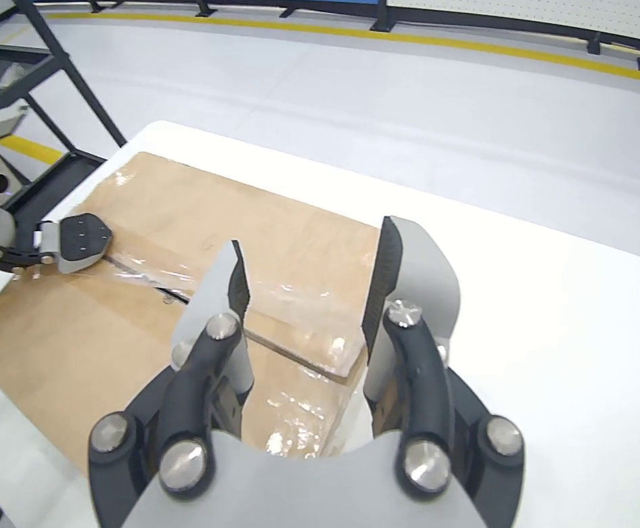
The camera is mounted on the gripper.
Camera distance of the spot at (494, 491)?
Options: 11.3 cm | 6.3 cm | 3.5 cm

6.3 cm

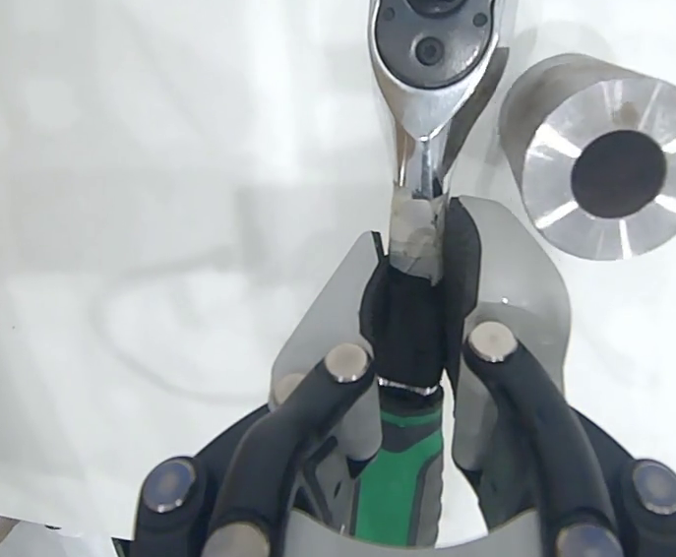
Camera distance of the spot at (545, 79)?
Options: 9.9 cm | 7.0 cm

9.9 cm

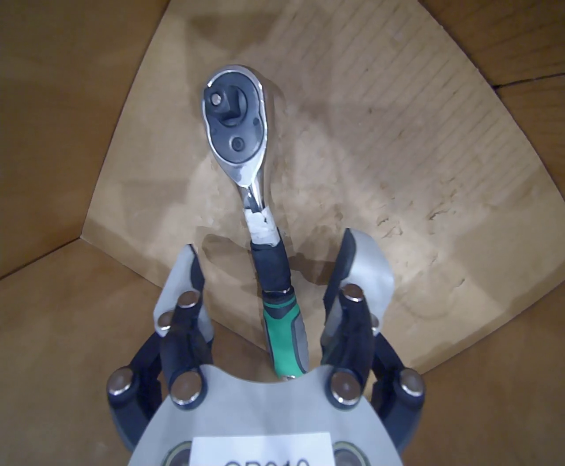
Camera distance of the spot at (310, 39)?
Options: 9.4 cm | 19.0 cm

9.4 cm

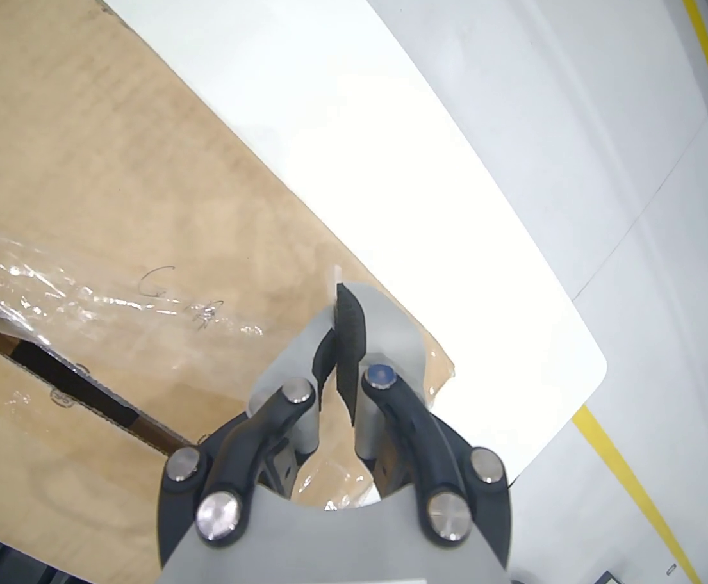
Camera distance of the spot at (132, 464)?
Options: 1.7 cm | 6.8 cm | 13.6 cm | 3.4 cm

13.6 cm

